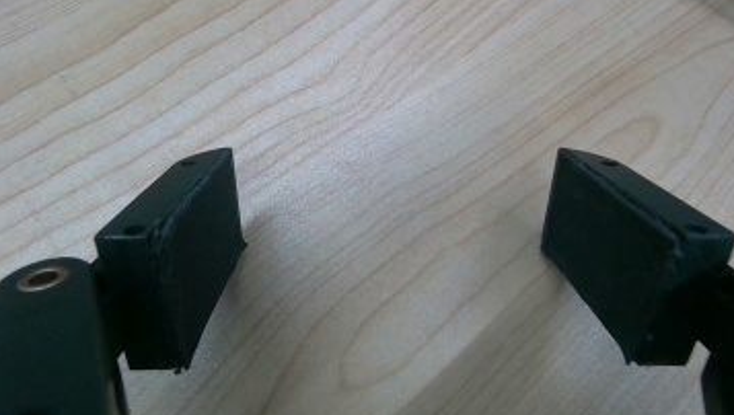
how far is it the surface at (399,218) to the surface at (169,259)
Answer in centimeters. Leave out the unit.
5.8

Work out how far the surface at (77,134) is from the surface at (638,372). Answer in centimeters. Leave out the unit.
15.1

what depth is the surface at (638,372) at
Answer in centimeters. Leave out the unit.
9.9

